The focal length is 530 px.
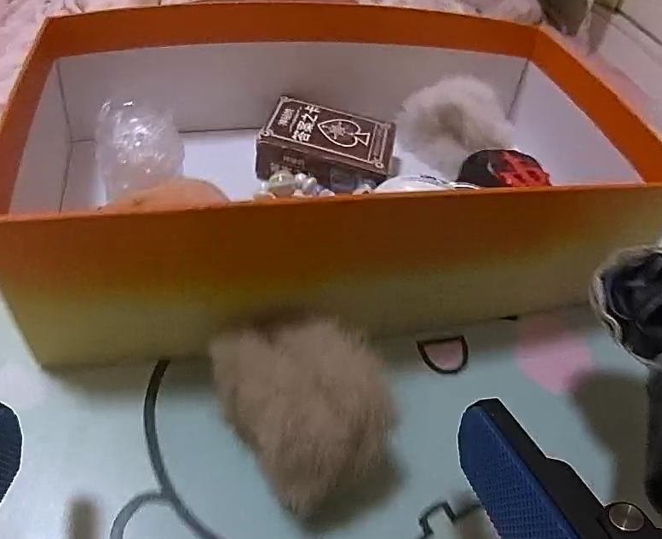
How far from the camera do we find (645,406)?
17.4 centimetres

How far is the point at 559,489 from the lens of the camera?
0.255 feet

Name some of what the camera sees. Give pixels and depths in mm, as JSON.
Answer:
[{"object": "beige furry pompom", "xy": [308, 408], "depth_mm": 112}, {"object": "pale green table", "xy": [70, 485], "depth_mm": 125}, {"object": "card pack", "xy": [325, 144], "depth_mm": 207}, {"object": "orange box", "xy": [325, 263], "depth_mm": 134}]

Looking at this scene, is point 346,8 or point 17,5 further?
point 17,5

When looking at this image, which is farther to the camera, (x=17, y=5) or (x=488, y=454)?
(x=17, y=5)

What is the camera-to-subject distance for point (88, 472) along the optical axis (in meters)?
0.128

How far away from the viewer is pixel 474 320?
0.607 ft

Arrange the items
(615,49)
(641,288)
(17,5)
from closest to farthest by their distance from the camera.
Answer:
(641,288)
(17,5)
(615,49)

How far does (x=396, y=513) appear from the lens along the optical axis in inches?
5.40

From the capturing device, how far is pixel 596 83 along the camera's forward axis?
205mm

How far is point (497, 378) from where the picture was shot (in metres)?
0.173

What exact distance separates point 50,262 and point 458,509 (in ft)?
0.427

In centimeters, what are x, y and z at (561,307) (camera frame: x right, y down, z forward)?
(9.5, 1.6, 20.0)

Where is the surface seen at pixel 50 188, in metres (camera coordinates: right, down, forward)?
(-0.102, -0.030, 0.171)

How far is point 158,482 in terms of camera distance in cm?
13.1

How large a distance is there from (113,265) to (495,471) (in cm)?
9.6

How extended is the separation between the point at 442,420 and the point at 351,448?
2.32 inches

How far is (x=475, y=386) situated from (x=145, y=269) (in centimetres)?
11.3
